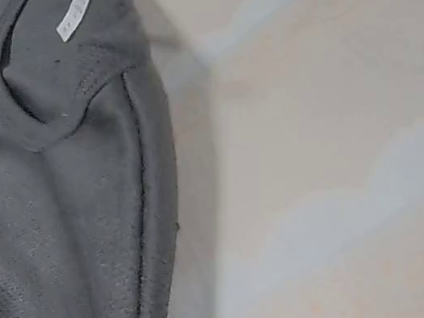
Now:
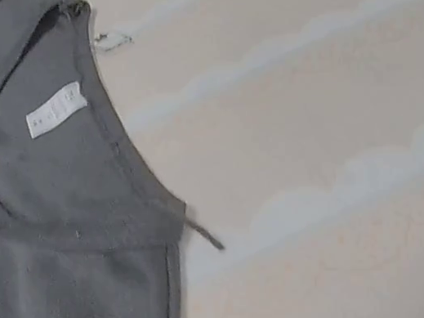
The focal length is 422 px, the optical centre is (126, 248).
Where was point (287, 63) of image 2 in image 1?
out of view
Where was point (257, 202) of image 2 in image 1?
out of view
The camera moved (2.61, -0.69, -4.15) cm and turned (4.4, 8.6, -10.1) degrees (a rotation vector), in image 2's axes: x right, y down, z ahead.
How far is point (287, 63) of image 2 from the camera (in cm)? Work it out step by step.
In image 1: out of view, so can't triangulate
Depth by eye ≈ 15.3 cm
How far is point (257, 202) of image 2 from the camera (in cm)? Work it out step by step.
In image 1: out of view, so can't triangulate
Depth by eye ≈ 13.0 cm
